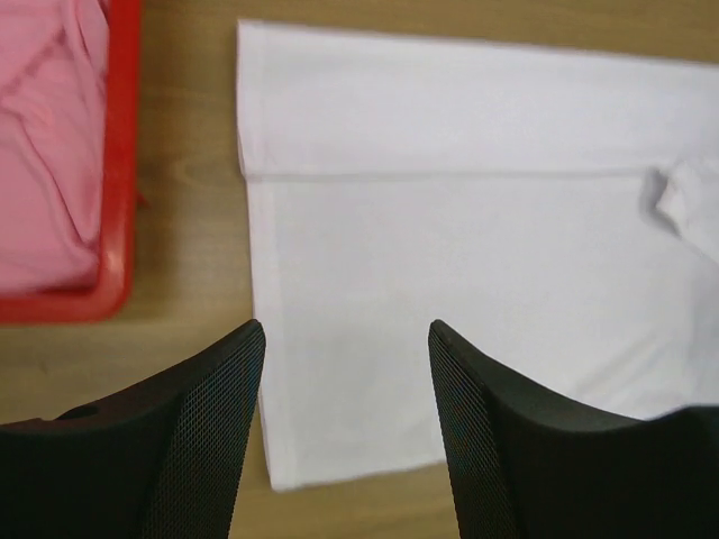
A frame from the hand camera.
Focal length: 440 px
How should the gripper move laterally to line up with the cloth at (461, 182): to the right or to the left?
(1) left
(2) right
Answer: (2)
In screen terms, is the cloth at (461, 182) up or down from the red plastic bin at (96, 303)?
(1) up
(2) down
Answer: (1)
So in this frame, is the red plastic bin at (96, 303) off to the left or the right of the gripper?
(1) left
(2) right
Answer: (1)
